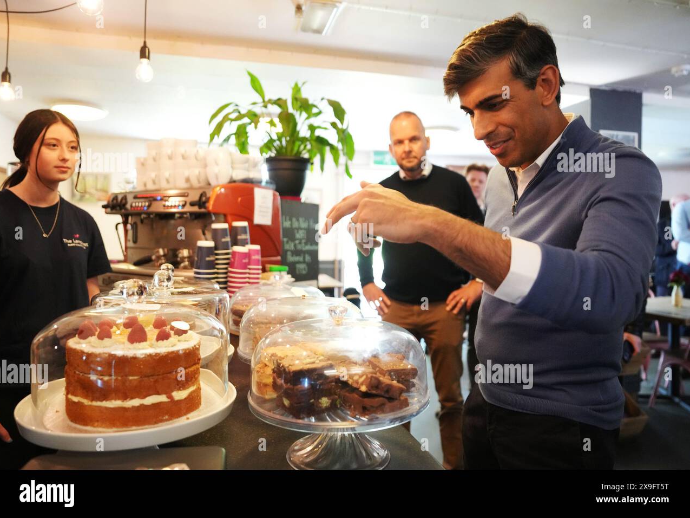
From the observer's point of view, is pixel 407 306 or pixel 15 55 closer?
pixel 407 306

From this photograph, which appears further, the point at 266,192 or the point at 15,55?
the point at 15,55

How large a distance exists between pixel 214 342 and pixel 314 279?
2.41 meters

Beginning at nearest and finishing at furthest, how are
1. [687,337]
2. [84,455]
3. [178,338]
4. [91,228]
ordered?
[84,455]
[178,338]
[91,228]
[687,337]

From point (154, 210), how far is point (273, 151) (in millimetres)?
953

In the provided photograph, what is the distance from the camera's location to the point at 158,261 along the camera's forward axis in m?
3.17

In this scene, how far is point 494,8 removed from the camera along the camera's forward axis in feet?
13.7

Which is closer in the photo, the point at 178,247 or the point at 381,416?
the point at 381,416

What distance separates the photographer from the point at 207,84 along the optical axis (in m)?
5.92

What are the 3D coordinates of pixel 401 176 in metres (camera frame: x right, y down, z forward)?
(0.38, -0.55, 3.08)

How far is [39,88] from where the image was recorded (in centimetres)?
613

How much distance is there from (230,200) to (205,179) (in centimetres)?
42

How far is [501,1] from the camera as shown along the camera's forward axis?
4038 millimetres

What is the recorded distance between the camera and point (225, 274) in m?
2.57

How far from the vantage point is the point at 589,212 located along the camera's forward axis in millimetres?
1009

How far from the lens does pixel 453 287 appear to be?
2.91 metres

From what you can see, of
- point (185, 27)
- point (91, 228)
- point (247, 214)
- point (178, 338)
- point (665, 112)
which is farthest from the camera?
point (665, 112)

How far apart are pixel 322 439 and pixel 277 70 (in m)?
4.99

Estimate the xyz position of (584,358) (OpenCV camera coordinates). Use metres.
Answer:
(0.61, 0.25, 1.17)

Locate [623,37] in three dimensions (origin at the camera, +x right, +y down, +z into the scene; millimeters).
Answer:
(2884, -2292, 4790)

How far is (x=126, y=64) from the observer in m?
5.13

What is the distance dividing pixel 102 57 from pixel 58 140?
363 cm

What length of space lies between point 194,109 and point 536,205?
7.26 meters
